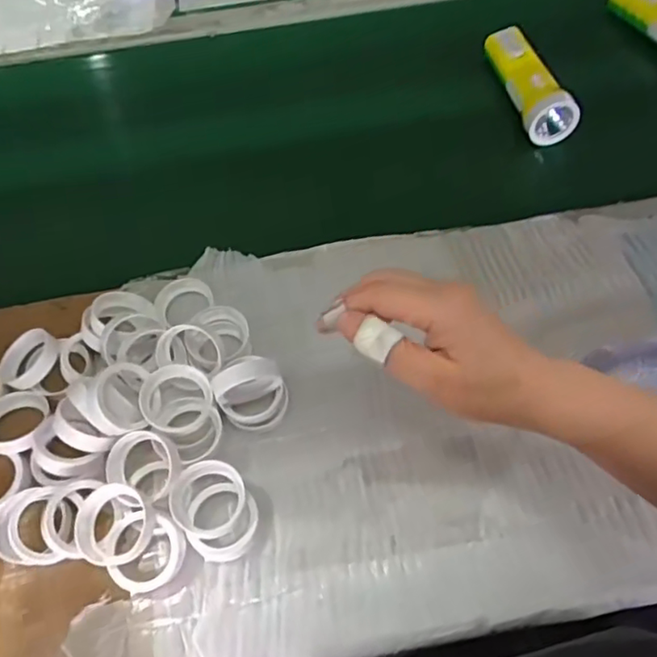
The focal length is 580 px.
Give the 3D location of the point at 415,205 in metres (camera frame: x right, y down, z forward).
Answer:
(0.132, -0.187, 0.875)

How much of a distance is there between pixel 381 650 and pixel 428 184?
63.1cm

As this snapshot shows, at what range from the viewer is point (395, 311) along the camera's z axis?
0.327 meters

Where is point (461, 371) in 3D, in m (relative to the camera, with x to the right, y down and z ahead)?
(0.073, 0.024, 0.318)

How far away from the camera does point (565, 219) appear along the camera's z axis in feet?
1.834

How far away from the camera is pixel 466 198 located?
0.792 meters

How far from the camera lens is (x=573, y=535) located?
0.416 meters

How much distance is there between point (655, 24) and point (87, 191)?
35.63 inches

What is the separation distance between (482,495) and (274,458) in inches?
6.37

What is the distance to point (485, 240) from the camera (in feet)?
1.811

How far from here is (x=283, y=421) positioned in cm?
47.2

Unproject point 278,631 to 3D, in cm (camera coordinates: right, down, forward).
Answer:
(-3.4, 20.4, 38.8)

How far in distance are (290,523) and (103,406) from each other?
162 millimetres

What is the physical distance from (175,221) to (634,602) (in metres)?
0.935

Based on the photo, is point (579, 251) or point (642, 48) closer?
point (579, 251)

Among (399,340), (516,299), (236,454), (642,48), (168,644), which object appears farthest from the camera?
(642,48)

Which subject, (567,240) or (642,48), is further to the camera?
(642,48)

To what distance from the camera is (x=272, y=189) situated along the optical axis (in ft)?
3.362

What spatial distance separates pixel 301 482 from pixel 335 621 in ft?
0.330

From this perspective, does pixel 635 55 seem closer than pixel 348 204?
Yes

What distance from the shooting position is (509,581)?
40.3 centimetres

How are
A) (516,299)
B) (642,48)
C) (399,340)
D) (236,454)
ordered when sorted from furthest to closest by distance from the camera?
1. (642,48)
2. (516,299)
3. (236,454)
4. (399,340)

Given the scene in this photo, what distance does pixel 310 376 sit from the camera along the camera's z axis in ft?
1.597
